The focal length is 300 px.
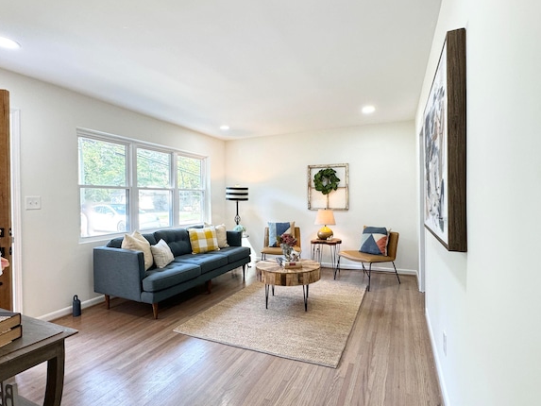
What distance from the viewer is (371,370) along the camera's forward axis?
7.06ft

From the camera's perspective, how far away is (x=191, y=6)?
6.14 feet

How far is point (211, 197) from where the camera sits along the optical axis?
5.76 metres

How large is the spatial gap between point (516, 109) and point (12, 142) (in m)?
3.76

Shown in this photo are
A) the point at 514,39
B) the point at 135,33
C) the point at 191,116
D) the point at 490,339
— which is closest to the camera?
the point at 514,39

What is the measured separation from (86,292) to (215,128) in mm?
3068

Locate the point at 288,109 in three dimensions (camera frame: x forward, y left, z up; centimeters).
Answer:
(402, -24, 128)

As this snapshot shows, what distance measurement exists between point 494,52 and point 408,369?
2115 millimetres

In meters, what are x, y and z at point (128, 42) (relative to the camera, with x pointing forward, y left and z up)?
(2.30, 1.10, 1.24)

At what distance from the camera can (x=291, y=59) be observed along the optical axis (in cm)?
257

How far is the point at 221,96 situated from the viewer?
11.5 ft

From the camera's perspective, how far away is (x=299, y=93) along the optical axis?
11.3ft

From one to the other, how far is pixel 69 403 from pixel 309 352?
1.65 meters

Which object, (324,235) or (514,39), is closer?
(514,39)

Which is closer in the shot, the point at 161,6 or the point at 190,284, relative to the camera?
the point at 161,6

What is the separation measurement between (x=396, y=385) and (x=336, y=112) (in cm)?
336

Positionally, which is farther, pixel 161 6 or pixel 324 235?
pixel 324 235

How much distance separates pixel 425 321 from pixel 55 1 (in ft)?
12.9

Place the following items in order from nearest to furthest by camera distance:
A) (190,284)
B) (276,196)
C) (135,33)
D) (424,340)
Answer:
1. (135,33)
2. (424,340)
3. (190,284)
4. (276,196)

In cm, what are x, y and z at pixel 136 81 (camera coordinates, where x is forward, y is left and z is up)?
(305, 138, 124)

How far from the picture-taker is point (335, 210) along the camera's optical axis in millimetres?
5195

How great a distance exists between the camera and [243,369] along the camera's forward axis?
2.19 m

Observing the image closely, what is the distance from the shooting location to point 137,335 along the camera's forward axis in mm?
2756
